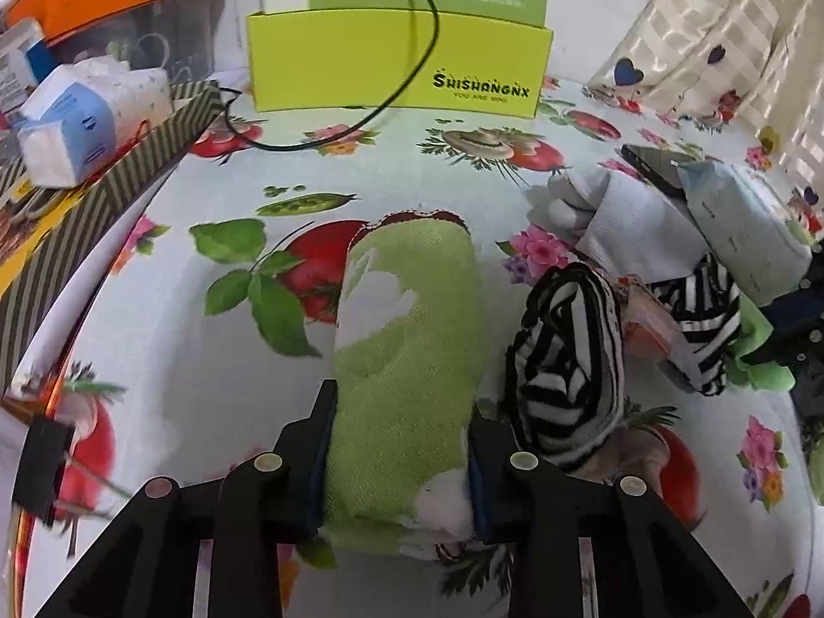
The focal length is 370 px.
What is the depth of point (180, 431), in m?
0.119
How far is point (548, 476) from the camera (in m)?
0.070
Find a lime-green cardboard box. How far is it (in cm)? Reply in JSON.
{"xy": [344, 57], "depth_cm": 26.5}
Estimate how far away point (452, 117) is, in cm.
30.0
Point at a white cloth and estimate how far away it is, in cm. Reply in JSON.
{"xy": [626, 225], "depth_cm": 15.3}
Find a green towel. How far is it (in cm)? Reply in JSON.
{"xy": [408, 359], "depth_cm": 9.3}
